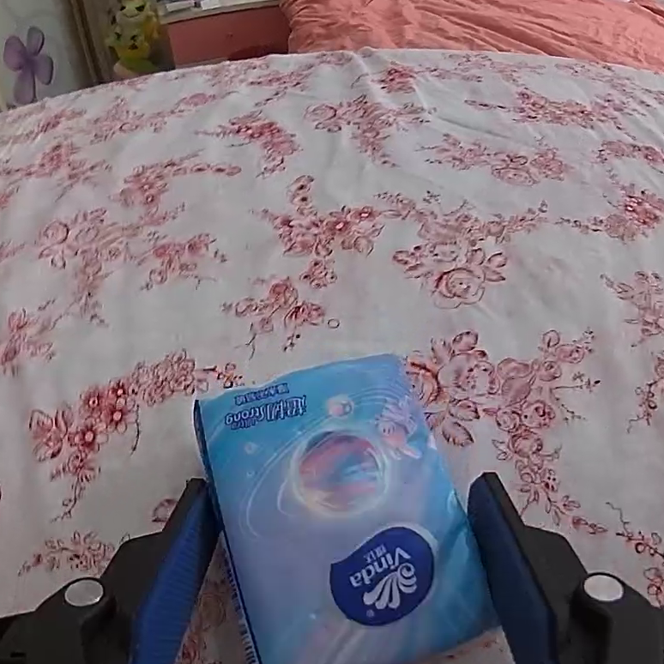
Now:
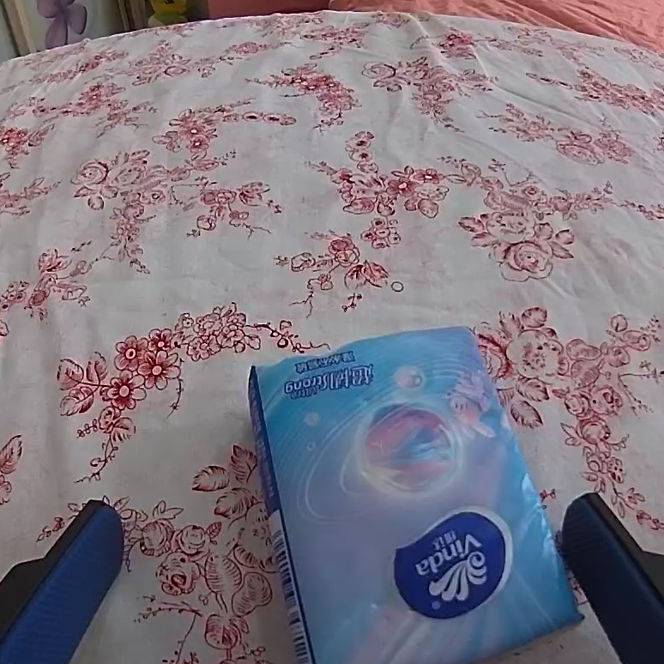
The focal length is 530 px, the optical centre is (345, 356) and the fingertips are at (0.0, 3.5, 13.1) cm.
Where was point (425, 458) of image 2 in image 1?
[354, 479]
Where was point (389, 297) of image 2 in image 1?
[325, 334]
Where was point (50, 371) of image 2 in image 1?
[22, 421]
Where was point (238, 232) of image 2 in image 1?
[187, 282]
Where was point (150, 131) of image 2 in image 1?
[106, 189]
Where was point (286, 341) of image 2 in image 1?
[231, 382]
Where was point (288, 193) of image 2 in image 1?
[233, 242]
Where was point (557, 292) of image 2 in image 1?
[488, 314]
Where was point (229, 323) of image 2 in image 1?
[180, 369]
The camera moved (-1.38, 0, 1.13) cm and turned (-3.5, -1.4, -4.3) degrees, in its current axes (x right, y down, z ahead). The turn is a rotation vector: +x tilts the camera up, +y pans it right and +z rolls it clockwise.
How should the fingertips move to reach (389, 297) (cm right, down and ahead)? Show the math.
Same point in image 1: (325, 334)
Lens distortion: small
Without the rotation = (325, 334) rotated by (3.5, 1.4, 4.3) degrees = (341, 301)
Shift in x = 341 - 389 = -48 px
Pixels from centre = 341 - 345 = -4 px
Depth = (focal length * move right - pixels from centre * move ahead) / shift = (530 * (-1.38) - (-4) * 1.13) / (-48) = (-731.4 - (-4.52)) / (-48) = -726.88 / (-48) = 15.1 cm
Right of the camera = (x - centre x) * depth / focal length = (389 - 345) * 15.1 / 530 = 1.3 cm
Down from the camera = (y - centre y) * depth / focal length = (297 - 356) * 15.1 / 530 = -1.7 cm
From the fingertips = (right, down, depth) - fingertips = (1.3, -1.7, 15.1) - (0.0, 3.5, 13.1) = (1.3, -5.2, 2.0) cm
Between the fingers? no
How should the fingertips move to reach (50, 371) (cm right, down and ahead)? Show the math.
Same point in image 1: (22, 421)
Lens distortion: too large to triangulate
Estimated depth: about 14.0 cm
Right of the camera: about -8.8 cm
Down from the camera: about 0.4 cm
From the fingertips = (right, down, depth) - fingertips = (-8.8, 0.4, 14.0) - (0.0, 3.5, 13.1) = (-8.8, -3.1, 0.9) cm
Between the fingers? no
